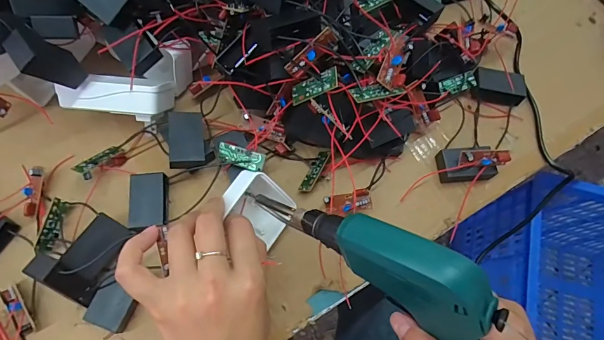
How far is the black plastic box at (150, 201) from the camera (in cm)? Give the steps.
Opposite edges: (143, 173), (142, 230)
Physical size ≈ 5.0 cm
Apparent size = sqrt((143 - 142)^2 + (230 - 173)^2) = 57 px
Focal length ≈ 380 px
Depth = focal length * physical size / apparent size = 380 * 5.0 / 57 = 33.3 cm
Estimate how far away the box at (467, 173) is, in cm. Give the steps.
Opposite edges: (437, 170), (495, 165)
Physical size ≈ 5.4 cm
Apparent size = sqrt((495 - 437)^2 + (170 - 165)^2) = 58 px
Depth = focal length * physical size / apparent size = 380 * 5.4 / 58 = 35.4 cm
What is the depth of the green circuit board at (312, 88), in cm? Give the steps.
Opposite edges: (292, 97), (337, 75)
Physical size ≈ 3.8 cm
Apparent size = sqrt((337 - 292)^2 + (97 - 75)^2) = 50 px
Depth = focal length * physical size / apparent size = 380 * 3.8 / 50 = 28.9 cm
